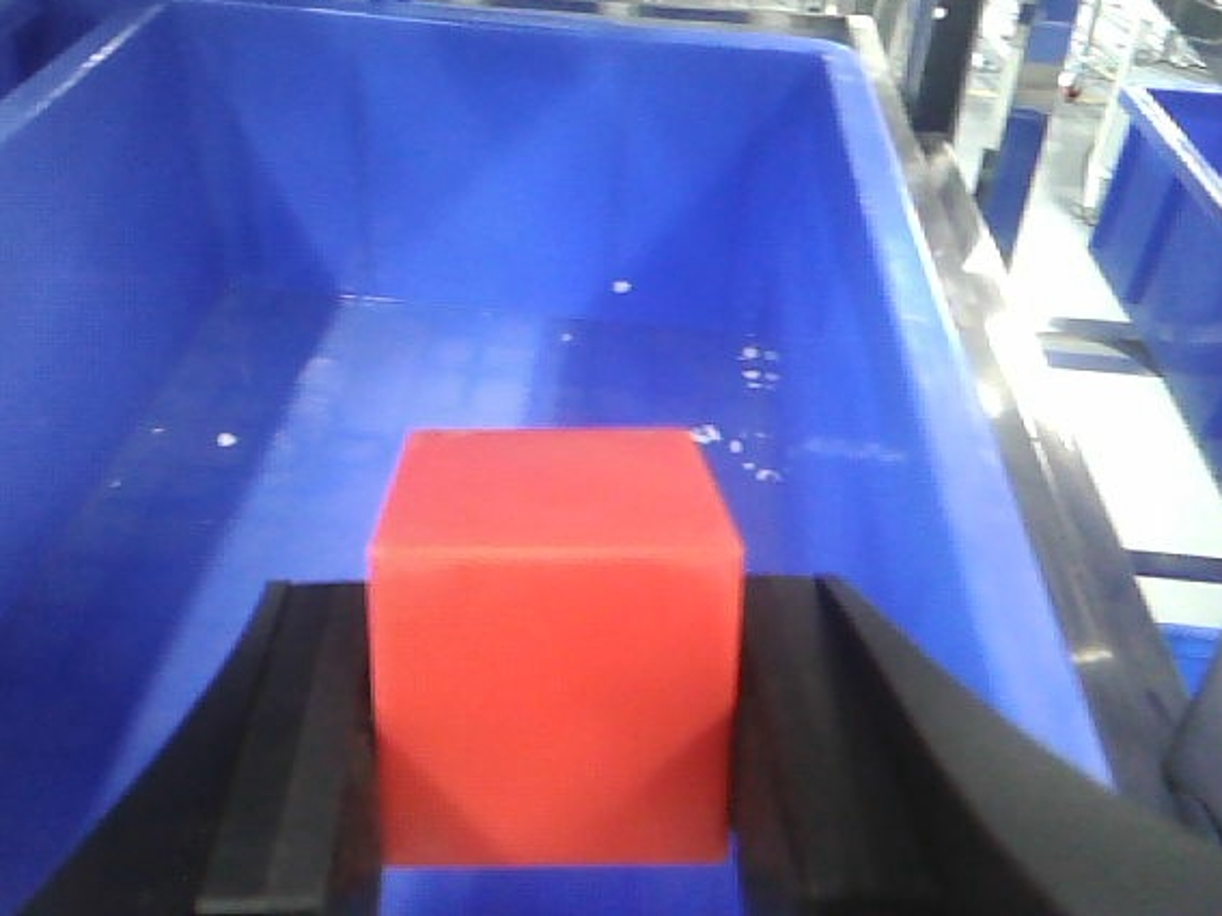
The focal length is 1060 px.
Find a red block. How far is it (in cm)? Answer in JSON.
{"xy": [559, 570], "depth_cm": 9.7}
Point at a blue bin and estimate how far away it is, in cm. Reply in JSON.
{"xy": [257, 242], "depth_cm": 60.7}
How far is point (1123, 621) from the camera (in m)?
0.450
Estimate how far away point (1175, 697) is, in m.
0.417
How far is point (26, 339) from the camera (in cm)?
42.6
